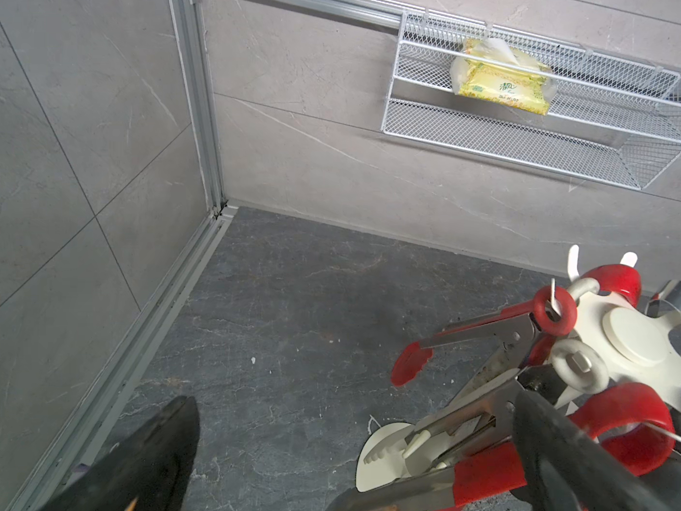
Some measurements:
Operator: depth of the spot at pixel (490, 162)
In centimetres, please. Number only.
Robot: 62.3
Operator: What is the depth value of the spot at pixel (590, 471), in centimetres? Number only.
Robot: 6.7
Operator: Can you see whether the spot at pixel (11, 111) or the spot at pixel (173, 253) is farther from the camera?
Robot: spot at pixel (173, 253)
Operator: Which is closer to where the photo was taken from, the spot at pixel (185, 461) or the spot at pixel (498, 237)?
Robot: spot at pixel (185, 461)
